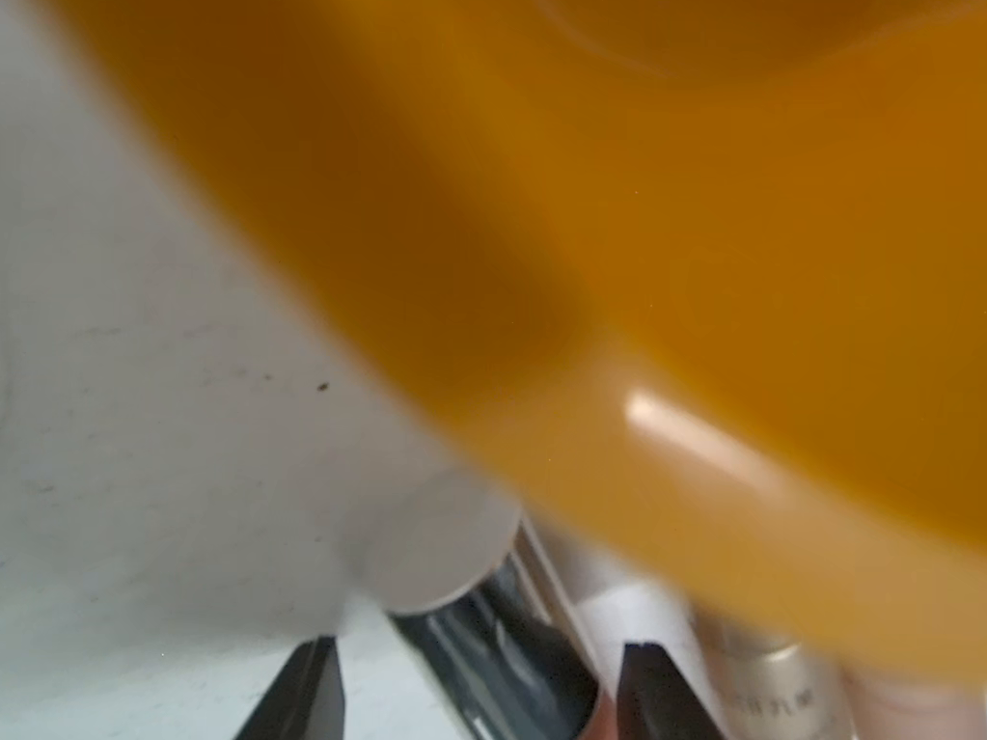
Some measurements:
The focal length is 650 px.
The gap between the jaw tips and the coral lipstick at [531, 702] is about 0.6 inches.
